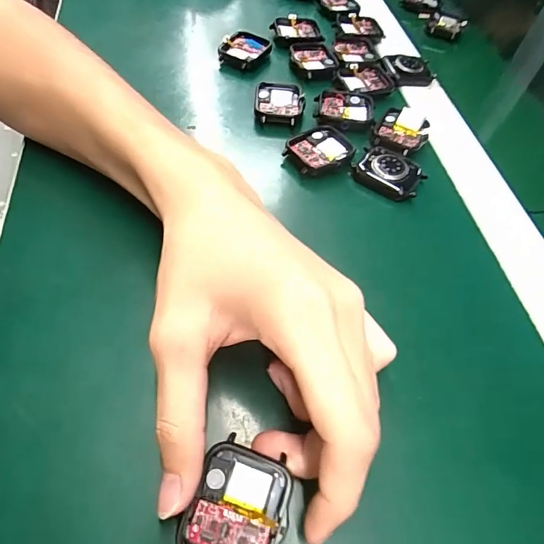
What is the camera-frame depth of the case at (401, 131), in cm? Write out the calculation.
Edge pixels: (371, 133), (428, 133)
Actual size across the view ≈ 4.3 cm
Size in pixels = 428 - 371 = 57 px
Focal length ≈ 400 px
Depth = focal length * actual size / size in pixels = 400 * 4.3 / 57 = 30.2 cm
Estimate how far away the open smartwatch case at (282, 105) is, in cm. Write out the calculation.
Edge pixels: (253, 104), (305, 104)
Actual size across the view ≈ 4.0 cm
Size in pixels = 305 - 253 = 52 px
Depth = focal length * actual size / size in pixels = 400 * 4.0 / 52 = 30.8 cm
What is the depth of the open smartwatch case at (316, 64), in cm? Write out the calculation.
Edge pixels: (289, 63), (337, 63)
Actual size across the view ≈ 4.2 cm
Size in pixels = 337 - 289 = 48 px
Depth = focal length * actual size / size in pixels = 400 * 4.2 / 48 = 35.0 cm
